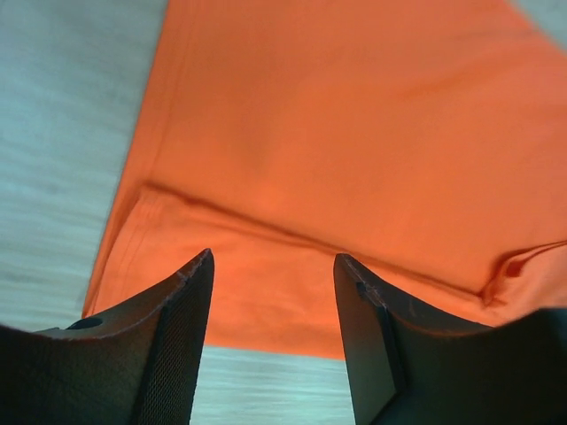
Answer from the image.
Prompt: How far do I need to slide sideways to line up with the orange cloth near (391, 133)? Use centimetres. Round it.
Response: 9 cm right

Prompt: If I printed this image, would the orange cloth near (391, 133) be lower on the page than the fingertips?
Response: no

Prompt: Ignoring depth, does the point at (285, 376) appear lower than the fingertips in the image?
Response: yes

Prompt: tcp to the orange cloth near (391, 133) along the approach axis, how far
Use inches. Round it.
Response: about 5 in

